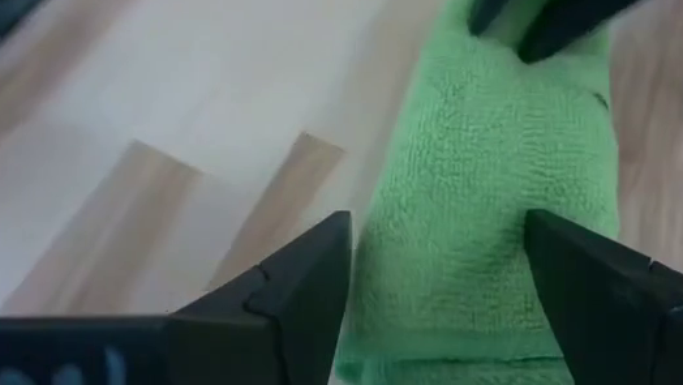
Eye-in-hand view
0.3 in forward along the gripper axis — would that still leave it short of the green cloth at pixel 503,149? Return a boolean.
True
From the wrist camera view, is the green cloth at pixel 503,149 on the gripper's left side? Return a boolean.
False
